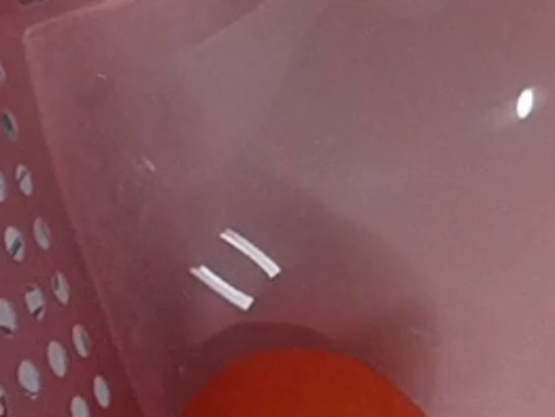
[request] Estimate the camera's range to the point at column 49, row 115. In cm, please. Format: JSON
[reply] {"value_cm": 20.4}
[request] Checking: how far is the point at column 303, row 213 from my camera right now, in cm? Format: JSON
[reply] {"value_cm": 20.3}
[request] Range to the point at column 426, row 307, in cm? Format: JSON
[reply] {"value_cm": 20.3}
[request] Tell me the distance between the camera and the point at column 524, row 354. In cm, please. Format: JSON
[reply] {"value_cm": 20.2}
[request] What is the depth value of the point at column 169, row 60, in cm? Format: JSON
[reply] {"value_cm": 20.1}
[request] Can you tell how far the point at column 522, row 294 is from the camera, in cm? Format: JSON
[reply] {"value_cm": 20.0}
